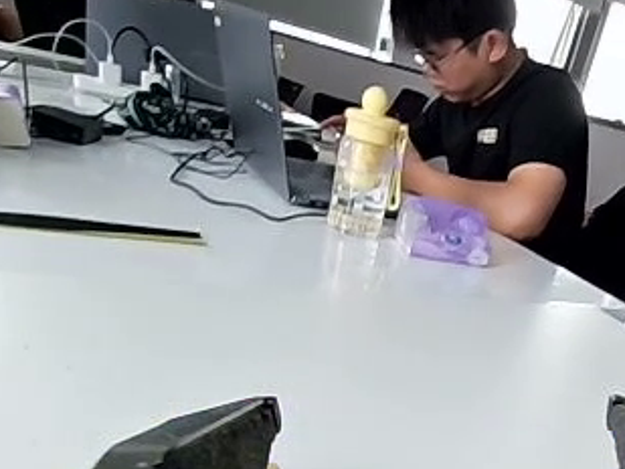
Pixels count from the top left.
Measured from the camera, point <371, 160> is 82.0 centimetres away.
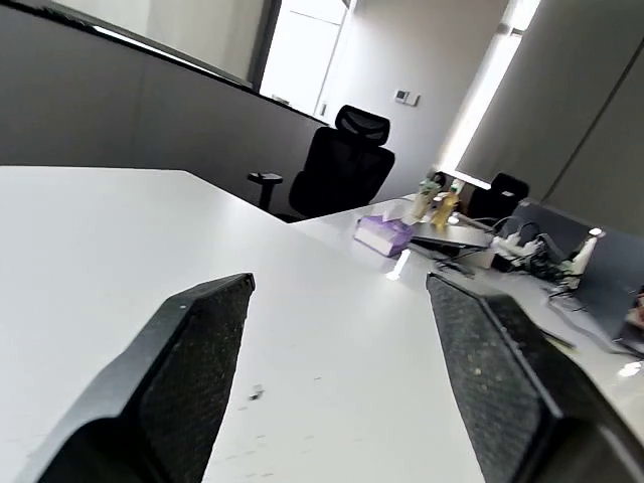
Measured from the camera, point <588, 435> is 4.4 centimetres away.
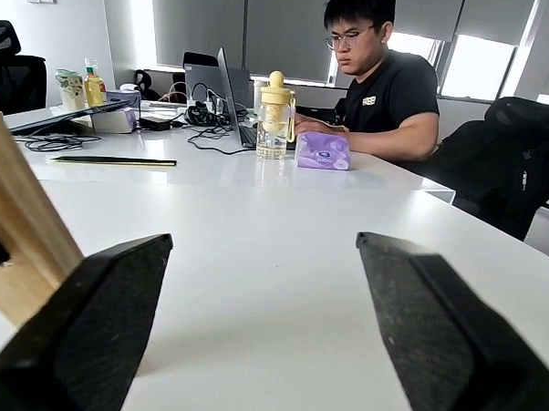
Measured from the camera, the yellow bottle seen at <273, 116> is 63.9 centimetres away.
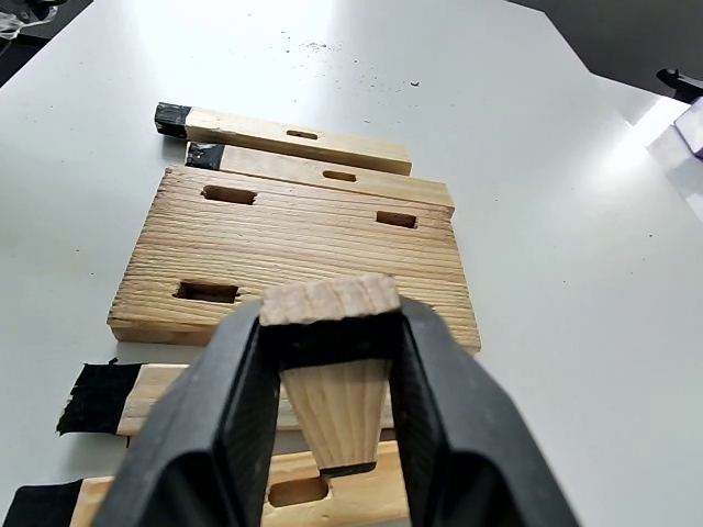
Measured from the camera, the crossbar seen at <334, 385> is 8.7 centimetres away.
